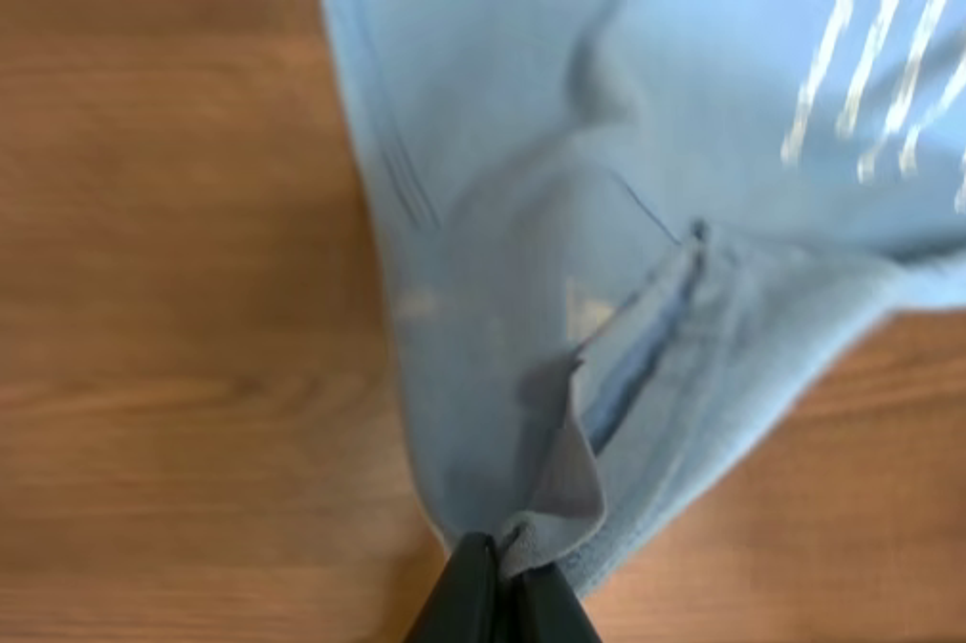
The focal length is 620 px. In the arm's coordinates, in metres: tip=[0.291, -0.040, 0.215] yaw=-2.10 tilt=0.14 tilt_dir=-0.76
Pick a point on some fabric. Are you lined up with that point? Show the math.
Fabric: at (685, 180)
Where the gripper would land: (492, 273)
Gap right in the picture ≈ 0.091 m
Gap up in the picture ≈ 0.044 m
Picture right, in the arm's axes = (cos(yaw), sin(yaw)) = (cos(-2.10), sin(-2.10)) = (-0.505, -0.863)
Picture up, in the arm's axes = (-sin(yaw), cos(yaw)) = (0.863, -0.505)
Move = gap right × picture right + gap up × picture up = 0.091 × (-0.505, -0.863) + 0.044 × (0.863, -0.505) = (-0.008, -0.101) m
New position = tip + move = (0.291, -0.040) + (-0.008, -0.101) = (0.283, -0.141) m
Distance to move = √((-0.008)² + (-0.101)²) = 0.101 m
Lined up (within 0.02 m)? 0.101 ≥ 0.02, so no
